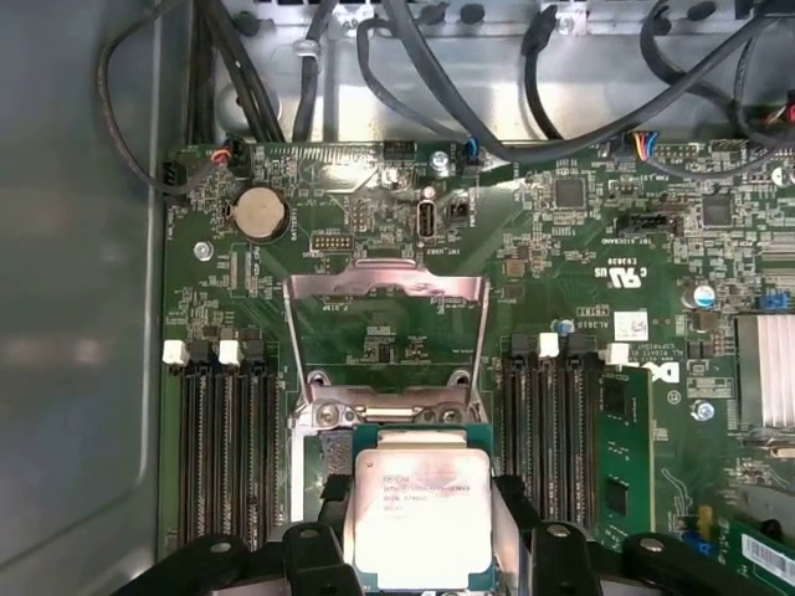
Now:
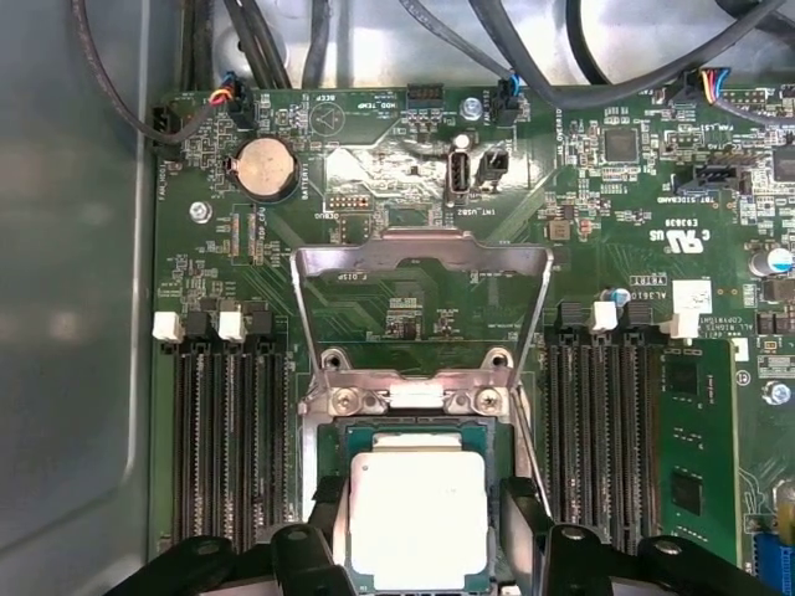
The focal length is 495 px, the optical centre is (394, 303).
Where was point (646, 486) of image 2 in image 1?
[587, 491]
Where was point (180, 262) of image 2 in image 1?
[186, 294]
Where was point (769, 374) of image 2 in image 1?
[697, 394]
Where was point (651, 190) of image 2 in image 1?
[596, 233]
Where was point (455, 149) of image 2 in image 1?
[423, 199]
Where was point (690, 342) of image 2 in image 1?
[620, 368]
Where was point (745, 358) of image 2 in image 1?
[676, 380]
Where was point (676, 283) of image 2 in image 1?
[617, 314]
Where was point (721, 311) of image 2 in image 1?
[656, 338]
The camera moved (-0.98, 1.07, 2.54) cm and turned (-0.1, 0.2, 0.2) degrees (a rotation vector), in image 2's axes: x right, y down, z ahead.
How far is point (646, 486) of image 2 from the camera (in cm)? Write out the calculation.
In image 1: (587, 491)
Lens distortion: small
With the camera's turn undone = (587, 491) rotated by (0.1, -0.2, -0.2) degrees = (586, 489)
Parallax in x = 586 - 646 = -60 px
Pixels from centre = 586 - 394 = 192 px
Depth = (focal length * move right - pixels from centre * move ahead) / parallax = (495 * (-0.98) - 192 * 2.54) / (-60) = (-485.1 - 487.68) / (-60) = -972.78 / (-60) = 16.2 cm
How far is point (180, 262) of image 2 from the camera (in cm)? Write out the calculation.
In image 1: (186, 294)
Lens distortion: small
With the camera's turn undone = (186, 294) rotated by (0.1, -0.2, -0.2) degrees = (184, 294)
Parallax in y = 294 - 262 = 32 px
Pixels from centre = 294 - 303 = -9 px
Depth = (focal length * move down - pixels from centre * move ahead) / parallax = (495 * 1.07 - (-9) * 2.54) / 32 = (529.65 - (-22.86)) / 32 = 552.51 / 32 = 17.3 cm
